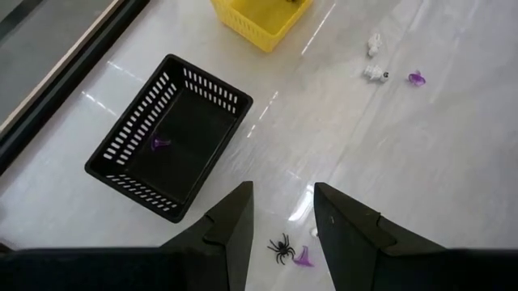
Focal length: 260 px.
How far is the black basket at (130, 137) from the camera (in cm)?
27.4
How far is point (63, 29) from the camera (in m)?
1.257
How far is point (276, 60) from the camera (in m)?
0.365
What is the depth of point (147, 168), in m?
0.313
